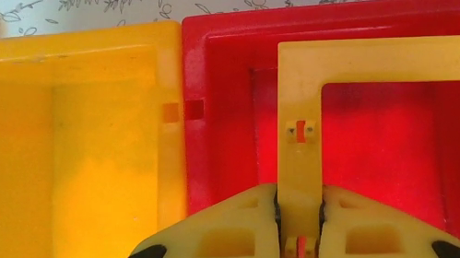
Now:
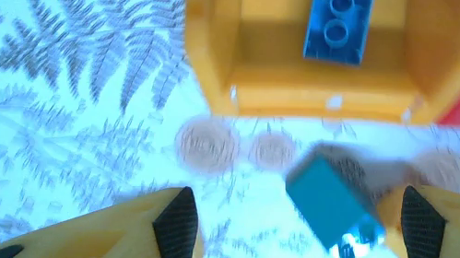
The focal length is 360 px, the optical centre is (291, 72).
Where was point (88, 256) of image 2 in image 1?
on the gripper
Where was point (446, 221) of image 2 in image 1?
on the gripper
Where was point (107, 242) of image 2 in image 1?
on the gripper
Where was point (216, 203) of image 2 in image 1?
out of view
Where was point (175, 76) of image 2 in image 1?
out of view
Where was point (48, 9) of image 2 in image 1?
out of view
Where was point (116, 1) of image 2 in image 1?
out of view
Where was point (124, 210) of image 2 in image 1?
on the gripper
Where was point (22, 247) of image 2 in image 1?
on the gripper
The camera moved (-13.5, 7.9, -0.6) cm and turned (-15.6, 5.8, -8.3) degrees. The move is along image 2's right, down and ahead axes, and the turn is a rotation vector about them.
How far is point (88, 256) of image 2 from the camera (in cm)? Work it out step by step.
Same point in image 1: it moves with the camera, so can't triangulate
Estimated depth ≈ 6.8 cm
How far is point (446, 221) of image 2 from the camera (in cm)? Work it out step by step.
Same point in image 1: it moves with the camera, so can't triangulate
Estimated depth ≈ 7.0 cm
